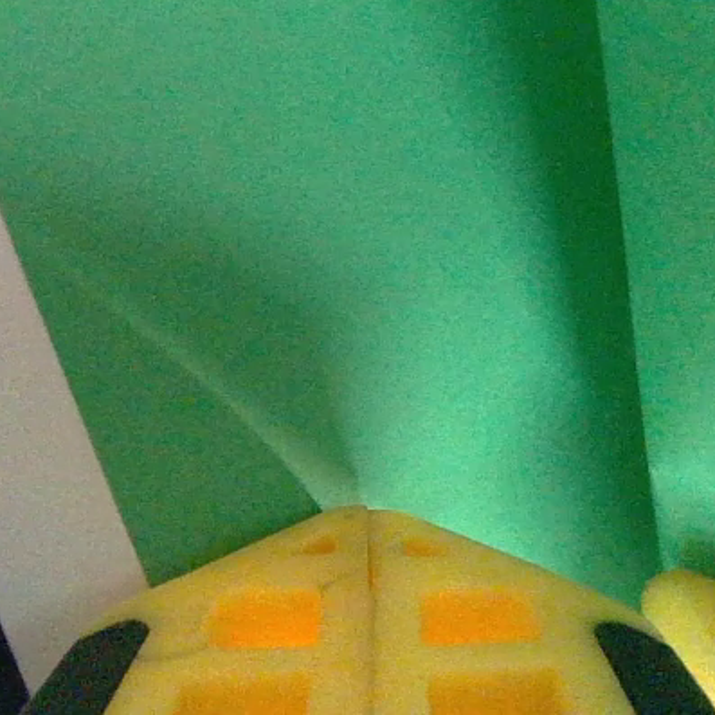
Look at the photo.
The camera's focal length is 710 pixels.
From the fingertips, how would one move along the gripper's axes to arrive at the paper near [371, 139]?
A) 0.0 inches right, then 2.0 inches down, then 0.5 inches forward
B) 0.0 inches right, then 2.0 inches up, then 0.5 inches forward
=> B
